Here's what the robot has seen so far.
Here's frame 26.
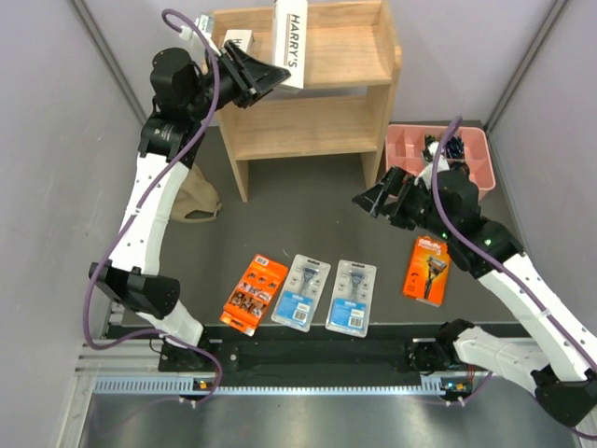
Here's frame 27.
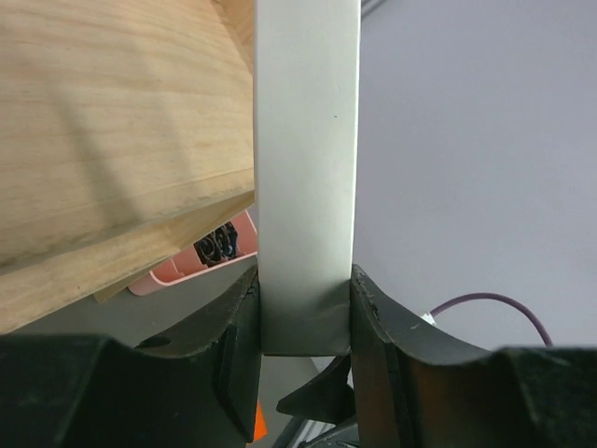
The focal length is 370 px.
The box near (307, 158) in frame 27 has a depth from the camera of 115 mm.
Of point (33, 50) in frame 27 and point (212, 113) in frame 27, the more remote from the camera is point (212, 113) in frame 27.
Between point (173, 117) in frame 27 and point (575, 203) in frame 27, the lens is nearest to point (173, 117) in frame 27.
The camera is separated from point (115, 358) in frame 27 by 39 mm.
